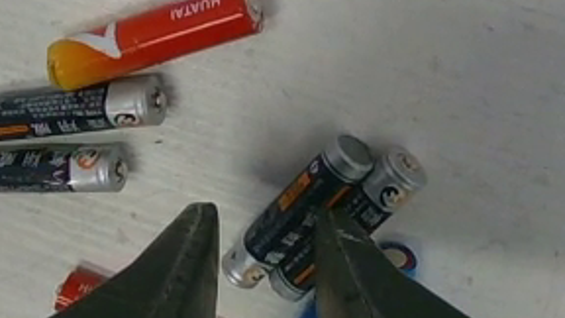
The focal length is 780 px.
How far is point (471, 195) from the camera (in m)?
0.157
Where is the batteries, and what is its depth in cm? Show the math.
Position in the image: (155, 36)
Edges: (48, 69), (261, 1)
Size in the image = sqrt((261 - 48)^2 + (69 - 1)^2) = 224 px
Actual size: about 4.4 cm
Distance = focal length * actual size / size in the image = 780 * 4.4 / 224 = 15.3 cm
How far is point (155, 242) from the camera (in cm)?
12.0
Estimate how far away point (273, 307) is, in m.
0.182
